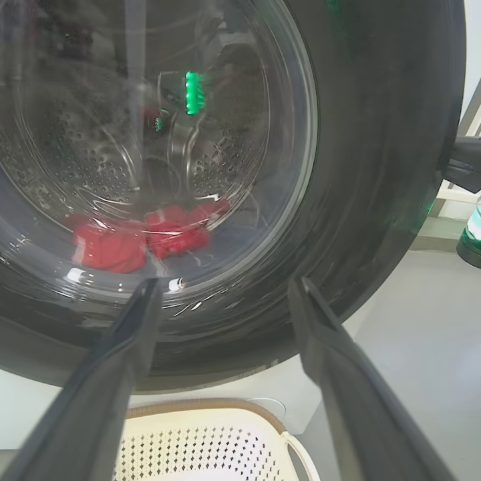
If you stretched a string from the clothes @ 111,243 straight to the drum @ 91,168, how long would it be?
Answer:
8.2 centimetres
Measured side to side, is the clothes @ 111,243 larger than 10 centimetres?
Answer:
No
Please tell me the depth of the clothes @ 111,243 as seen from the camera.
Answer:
35.7 centimetres
